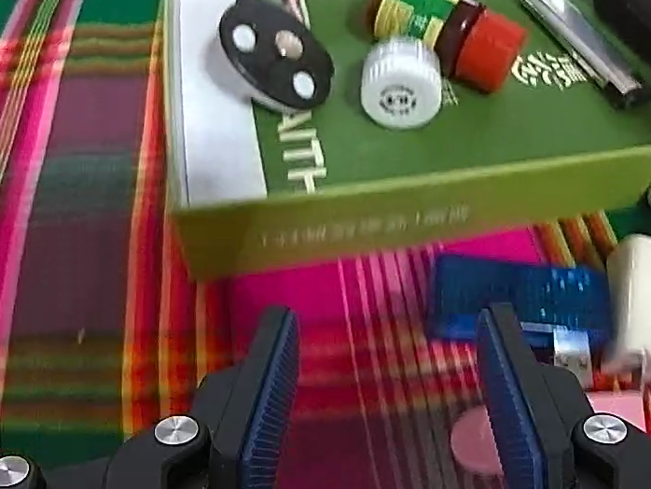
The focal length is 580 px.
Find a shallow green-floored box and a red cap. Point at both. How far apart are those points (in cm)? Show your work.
Shallow green-floored box: pixel (450, 191), depth ~ 15.2 cm
Red cap: pixel (491, 48), depth ~ 20.1 cm
Offset in the image plane ~ 5.4 cm
Depth offset = 20.1 - 15.2 = 4.9 cm
Straight-line distance = sqrt(offset in the image plane**2 + depth offset**2) = sqrt(5.4**2 + 4.9**2) = 7.3 cm
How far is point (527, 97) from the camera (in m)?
0.223
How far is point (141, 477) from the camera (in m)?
0.065
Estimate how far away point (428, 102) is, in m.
0.191
